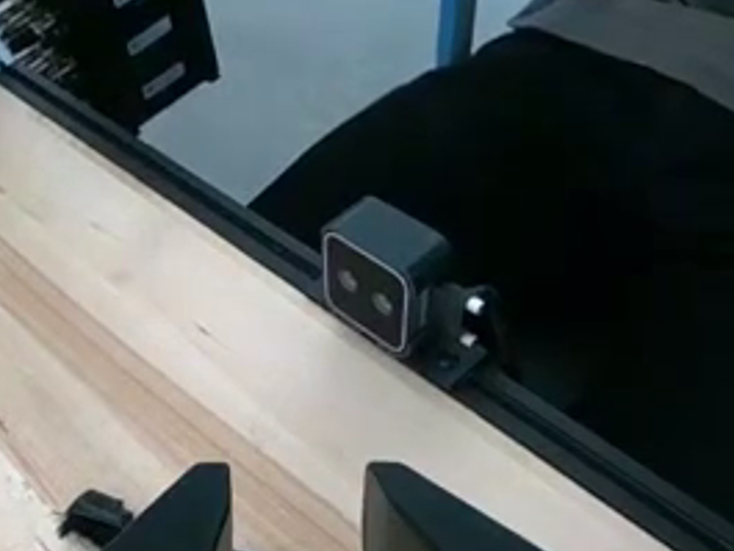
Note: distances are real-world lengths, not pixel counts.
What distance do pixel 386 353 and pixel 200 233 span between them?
116 millimetres

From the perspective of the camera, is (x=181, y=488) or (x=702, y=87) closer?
(x=181, y=488)

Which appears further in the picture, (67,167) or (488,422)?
(67,167)

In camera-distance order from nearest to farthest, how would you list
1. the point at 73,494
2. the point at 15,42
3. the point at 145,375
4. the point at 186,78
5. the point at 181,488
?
the point at 181,488, the point at 73,494, the point at 145,375, the point at 15,42, the point at 186,78

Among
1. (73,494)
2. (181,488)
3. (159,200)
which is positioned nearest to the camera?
(181,488)

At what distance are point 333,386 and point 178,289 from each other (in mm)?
90

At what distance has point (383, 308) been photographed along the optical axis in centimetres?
34.5

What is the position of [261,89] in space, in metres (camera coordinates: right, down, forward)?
(-0.208, -0.354, 1.738)

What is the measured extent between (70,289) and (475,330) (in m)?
0.187

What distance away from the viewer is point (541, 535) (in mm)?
315

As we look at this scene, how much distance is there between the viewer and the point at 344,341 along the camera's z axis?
374 millimetres

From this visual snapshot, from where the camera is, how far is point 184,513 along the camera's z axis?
0.279 ft

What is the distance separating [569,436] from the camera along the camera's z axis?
0.338 m

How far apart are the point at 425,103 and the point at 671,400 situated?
0.931 feet

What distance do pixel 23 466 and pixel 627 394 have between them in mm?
358

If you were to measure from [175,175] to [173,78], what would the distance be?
341 millimetres

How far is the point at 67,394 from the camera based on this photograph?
1.195ft

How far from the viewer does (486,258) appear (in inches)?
24.67

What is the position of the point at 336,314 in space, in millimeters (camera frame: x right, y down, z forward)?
(-14, 16, 375)

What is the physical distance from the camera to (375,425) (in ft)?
1.138

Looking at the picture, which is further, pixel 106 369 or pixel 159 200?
pixel 159 200

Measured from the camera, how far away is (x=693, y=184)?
628mm

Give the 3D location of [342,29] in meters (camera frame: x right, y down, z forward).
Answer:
(-0.059, -0.493, 1.857)
